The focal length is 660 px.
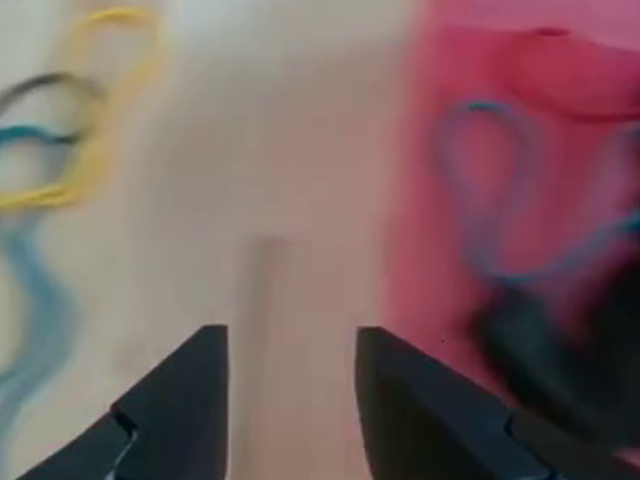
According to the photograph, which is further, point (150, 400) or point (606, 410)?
point (606, 410)

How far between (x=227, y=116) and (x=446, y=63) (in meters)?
0.081

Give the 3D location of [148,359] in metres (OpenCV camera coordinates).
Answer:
(-0.055, 0.038, 0.205)

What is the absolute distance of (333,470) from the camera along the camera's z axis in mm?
199

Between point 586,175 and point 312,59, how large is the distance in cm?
10.3

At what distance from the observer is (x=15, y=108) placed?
0.229 m

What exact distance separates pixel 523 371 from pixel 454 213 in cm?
5.7

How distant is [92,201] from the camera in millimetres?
220

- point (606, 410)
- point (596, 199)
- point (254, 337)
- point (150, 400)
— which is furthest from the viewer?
point (596, 199)

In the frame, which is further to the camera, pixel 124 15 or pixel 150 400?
pixel 124 15

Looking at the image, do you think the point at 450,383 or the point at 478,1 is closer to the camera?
the point at 450,383

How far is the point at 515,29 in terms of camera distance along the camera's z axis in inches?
9.86

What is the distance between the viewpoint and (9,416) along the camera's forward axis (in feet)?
0.641

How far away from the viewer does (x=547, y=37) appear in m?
0.252

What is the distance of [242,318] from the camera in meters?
0.211

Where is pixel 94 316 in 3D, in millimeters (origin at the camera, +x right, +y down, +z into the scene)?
(-73, 25, 207)

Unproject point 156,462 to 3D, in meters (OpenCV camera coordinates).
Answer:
(-0.015, 0.021, 0.061)

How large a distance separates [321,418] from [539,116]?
0.129 metres

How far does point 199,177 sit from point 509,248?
0.106 meters

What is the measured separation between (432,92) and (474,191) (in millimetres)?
40

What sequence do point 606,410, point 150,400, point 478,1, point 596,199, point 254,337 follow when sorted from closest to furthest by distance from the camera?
point 150,400
point 606,410
point 254,337
point 596,199
point 478,1

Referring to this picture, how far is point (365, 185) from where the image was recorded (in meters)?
0.230

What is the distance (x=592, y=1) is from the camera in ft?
0.817
